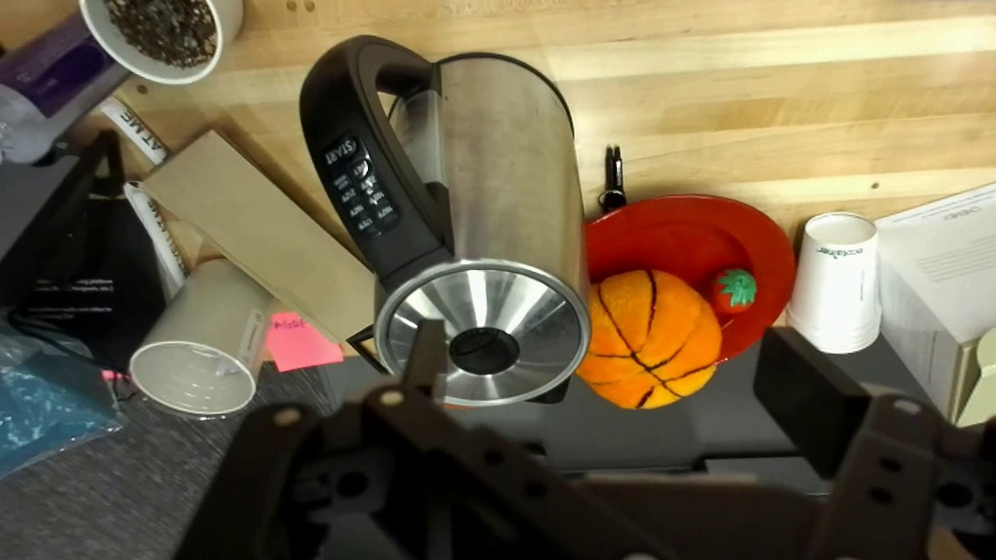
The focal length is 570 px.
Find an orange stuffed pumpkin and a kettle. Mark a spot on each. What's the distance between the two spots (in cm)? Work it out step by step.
Orange stuffed pumpkin: at (646, 335), depth ≈ 50.2 cm
Kettle: at (510, 171), depth ≈ 32.0 cm
Offset across the image ≈ 16.5 cm
Depth offset = 50.2 − 32.0 = 18.2 cm
Total distance = √(offset across the image² + depth offset²) = √(16.5² + 18.2²) = 24.6 cm
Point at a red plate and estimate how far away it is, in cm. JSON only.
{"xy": [677, 226], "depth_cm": 53.3}
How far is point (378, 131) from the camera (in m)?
0.267
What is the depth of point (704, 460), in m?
3.047
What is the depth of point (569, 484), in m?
0.088
